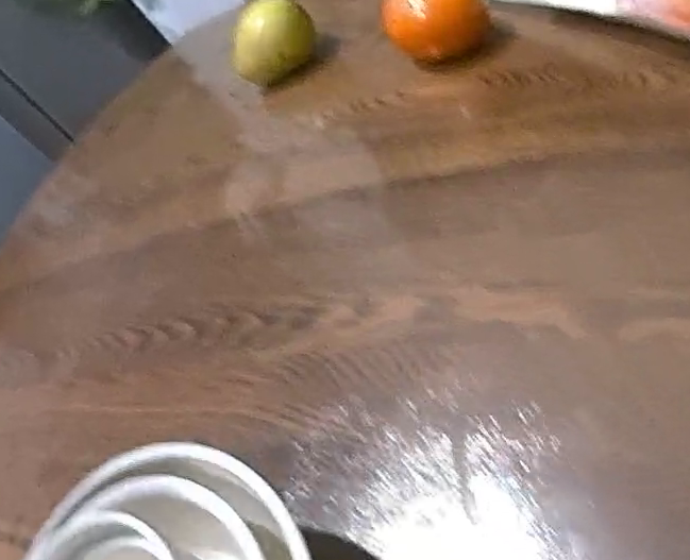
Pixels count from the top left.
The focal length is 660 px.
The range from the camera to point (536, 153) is 30.3cm.
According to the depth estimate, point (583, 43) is 34.7cm from the camera.
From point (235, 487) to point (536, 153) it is 21.0cm.
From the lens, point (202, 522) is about 18.5cm away.
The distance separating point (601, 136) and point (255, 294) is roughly 18.6cm.
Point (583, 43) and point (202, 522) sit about 32.3cm from each other.
